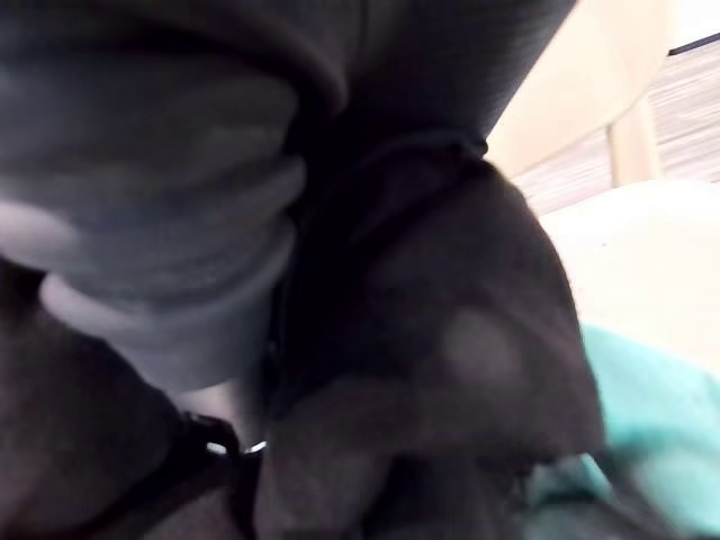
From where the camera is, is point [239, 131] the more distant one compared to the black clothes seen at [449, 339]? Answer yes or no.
no
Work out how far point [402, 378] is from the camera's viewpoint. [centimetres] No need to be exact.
roughly 6 cm
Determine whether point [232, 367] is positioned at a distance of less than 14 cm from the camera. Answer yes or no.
yes
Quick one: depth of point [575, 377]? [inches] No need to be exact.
roughly 3 in
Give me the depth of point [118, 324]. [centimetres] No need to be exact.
roughly 5 cm
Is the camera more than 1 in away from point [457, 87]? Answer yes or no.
yes
